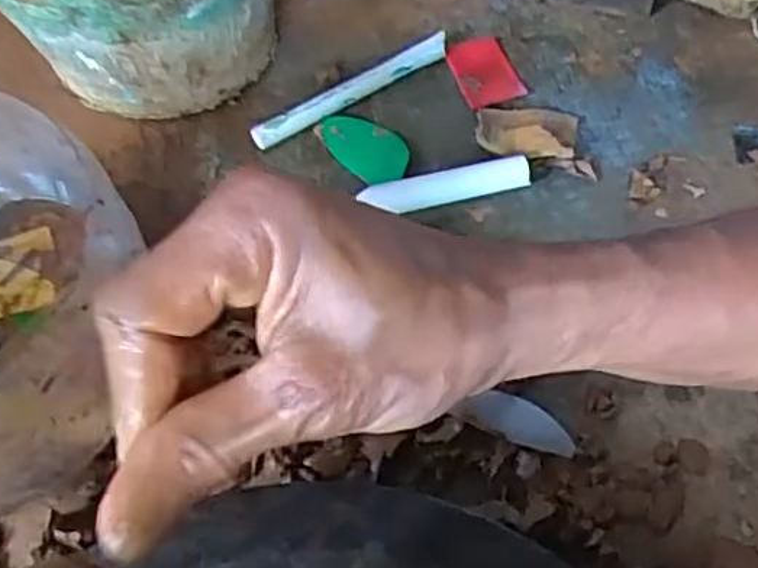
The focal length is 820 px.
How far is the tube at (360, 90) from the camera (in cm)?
62.6
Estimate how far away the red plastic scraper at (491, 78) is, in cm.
64.7
